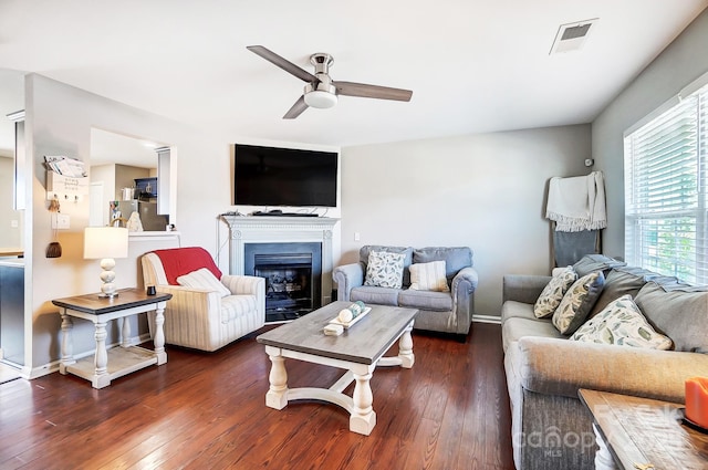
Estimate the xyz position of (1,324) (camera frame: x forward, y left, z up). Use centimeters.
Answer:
(288, 311, -79)

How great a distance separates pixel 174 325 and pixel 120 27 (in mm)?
2425

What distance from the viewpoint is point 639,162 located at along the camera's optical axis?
262cm

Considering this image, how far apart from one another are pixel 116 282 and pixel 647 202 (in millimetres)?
4619

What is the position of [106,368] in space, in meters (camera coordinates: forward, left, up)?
(2.53, 1.91, -1.03)

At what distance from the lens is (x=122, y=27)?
6.39ft

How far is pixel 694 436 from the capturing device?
0.92 metres

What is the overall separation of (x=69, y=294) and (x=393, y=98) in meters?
3.12

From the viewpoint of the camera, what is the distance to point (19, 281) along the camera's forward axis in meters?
2.71

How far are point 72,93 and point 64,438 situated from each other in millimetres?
2638

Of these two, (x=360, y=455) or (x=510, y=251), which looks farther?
(x=510, y=251)

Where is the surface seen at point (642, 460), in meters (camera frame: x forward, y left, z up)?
(0.83, -0.73, -0.57)

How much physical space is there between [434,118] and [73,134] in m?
3.39

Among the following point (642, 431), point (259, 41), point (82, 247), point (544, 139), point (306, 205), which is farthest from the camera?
point (306, 205)

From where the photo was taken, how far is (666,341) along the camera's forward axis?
138 cm

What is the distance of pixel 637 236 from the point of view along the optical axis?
2707mm

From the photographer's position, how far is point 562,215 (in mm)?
3652

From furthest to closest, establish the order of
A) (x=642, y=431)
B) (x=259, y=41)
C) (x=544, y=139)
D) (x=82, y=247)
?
(x=544, y=139) → (x=82, y=247) → (x=259, y=41) → (x=642, y=431)

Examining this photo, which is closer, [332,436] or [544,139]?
[332,436]

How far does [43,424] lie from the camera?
6.44 ft

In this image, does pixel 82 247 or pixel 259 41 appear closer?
pixel 259 41

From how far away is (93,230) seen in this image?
263 cm

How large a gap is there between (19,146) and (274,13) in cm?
294
